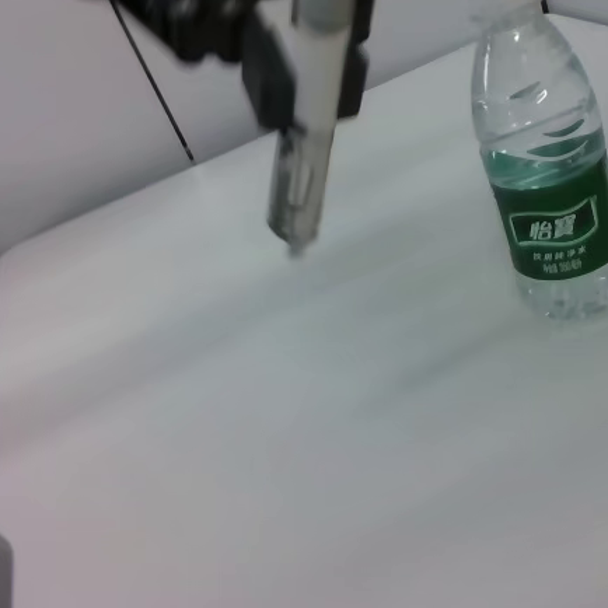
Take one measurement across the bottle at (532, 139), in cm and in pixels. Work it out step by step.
Physical size ≈ 5.7 cm
Edge pixels: (481, 153), (600, 122)
Size in pixels = √((600 − 481)² + (153 − 122)²) = 123 px
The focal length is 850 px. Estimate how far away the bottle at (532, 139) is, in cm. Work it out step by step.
Depth = focal length × physical size / size in pixels = 850 × 5.7 / 123 = 39.4 cm
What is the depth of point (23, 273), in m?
0.720
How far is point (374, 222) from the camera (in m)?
0.610
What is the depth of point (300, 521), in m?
0.378
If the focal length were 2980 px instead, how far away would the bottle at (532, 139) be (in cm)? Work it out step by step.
Depth = focal length × physical size / size in pixels = 2980 × 5.7 / 123 = 138.1 cm
